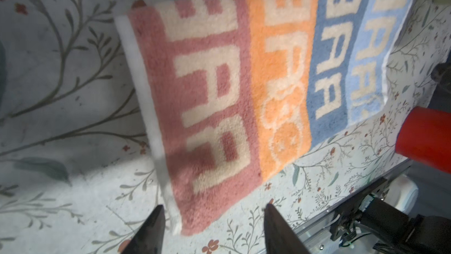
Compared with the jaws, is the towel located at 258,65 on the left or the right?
Right

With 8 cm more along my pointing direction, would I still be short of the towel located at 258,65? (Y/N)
N

